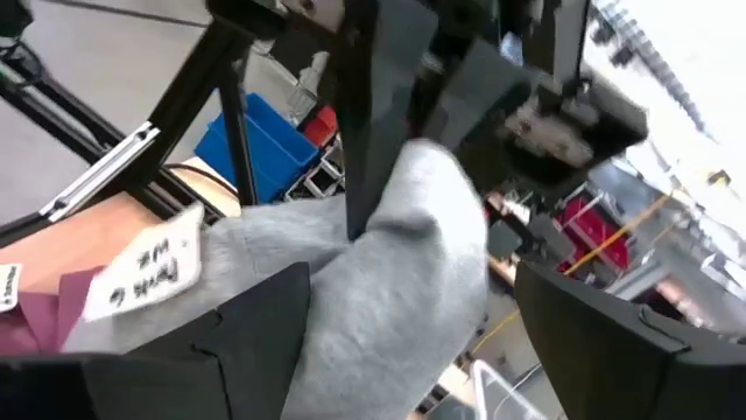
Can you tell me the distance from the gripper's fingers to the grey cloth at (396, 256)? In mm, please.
10 millimetres
